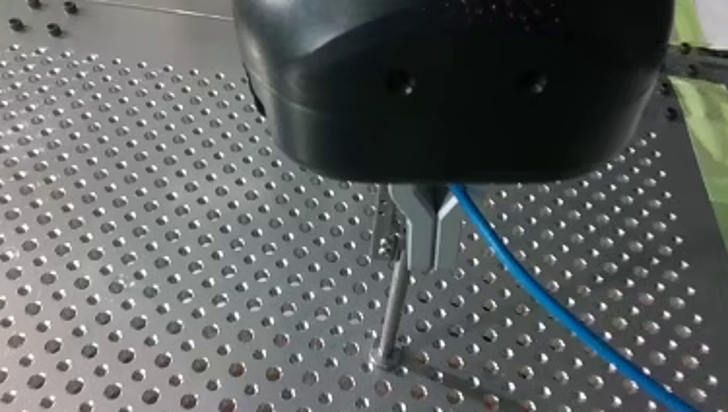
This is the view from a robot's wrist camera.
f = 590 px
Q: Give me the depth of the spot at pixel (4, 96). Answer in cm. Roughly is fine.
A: Its depth is about 44 centimeters.
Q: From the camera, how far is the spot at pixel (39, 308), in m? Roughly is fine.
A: I'd estimate 0.34 meters.
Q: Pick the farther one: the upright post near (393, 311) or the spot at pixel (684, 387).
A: That would be the spot at pixel (684, 387).
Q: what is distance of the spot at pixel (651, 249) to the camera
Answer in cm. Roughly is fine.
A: It's roughly 39 centimeters from the lens.
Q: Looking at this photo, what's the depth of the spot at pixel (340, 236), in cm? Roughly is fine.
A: Roughly 38 centimeters from the viewpoint.
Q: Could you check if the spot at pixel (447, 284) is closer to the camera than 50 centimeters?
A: yes
